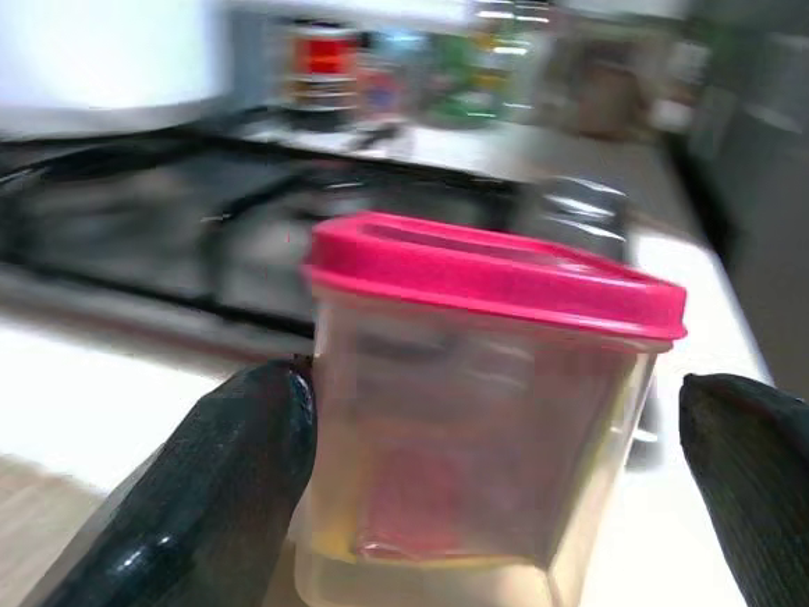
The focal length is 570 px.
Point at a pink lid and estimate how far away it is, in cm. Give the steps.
Pixel: (492, 273)
Opposite edges: (313, 245), (685, 305)
Span in pixels = √((685 − 313)² + (305 − 245)²) = 377 px
Real span ≈ 6.0 cm
Distance = focal length × real span / span in pixels = 570 × 6.0 / 377 = 9.1 cm
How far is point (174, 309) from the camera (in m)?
0.210
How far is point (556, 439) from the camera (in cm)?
9.8
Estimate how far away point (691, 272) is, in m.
0.339
